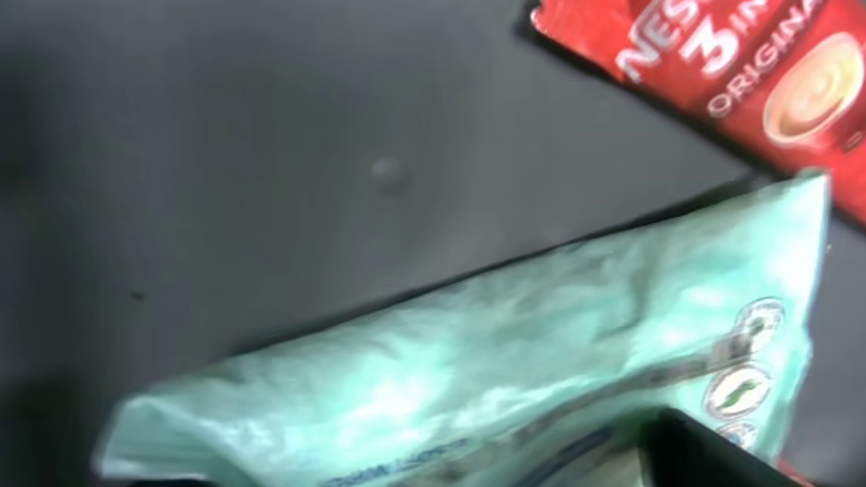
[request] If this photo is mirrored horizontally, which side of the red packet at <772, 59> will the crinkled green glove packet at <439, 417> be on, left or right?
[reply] Right.
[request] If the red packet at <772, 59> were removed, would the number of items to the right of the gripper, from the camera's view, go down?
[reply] Yes.
